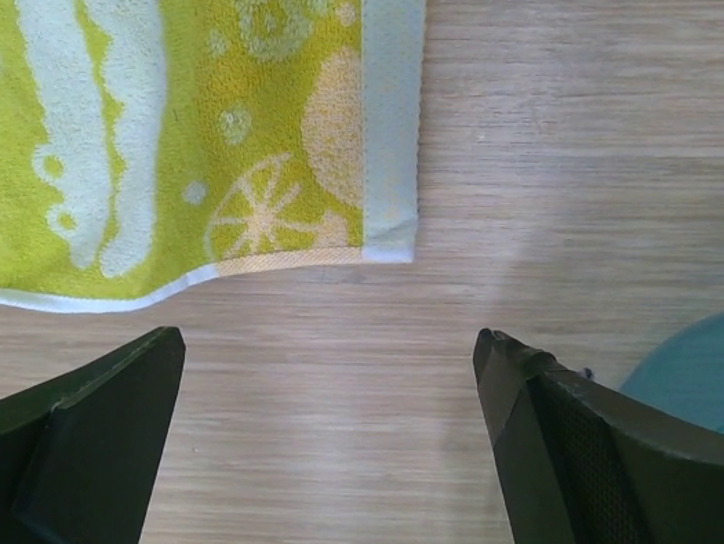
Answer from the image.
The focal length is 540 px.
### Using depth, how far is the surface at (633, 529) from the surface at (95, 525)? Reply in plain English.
Approximately 9 cm.

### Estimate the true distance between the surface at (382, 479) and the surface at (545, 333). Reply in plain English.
That's roughly 11 cm.

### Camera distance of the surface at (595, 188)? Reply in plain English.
Around 20 cm.

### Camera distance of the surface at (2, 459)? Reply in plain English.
Estimated at 7 cm.

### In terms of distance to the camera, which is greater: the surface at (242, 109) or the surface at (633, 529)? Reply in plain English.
The surface at (242, 109) is more distant.

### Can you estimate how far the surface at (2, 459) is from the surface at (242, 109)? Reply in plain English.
Roughly 14 cm in a straight line.

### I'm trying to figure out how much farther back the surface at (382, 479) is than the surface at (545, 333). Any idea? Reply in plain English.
About 4 cm.

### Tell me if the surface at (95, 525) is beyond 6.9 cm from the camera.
yes

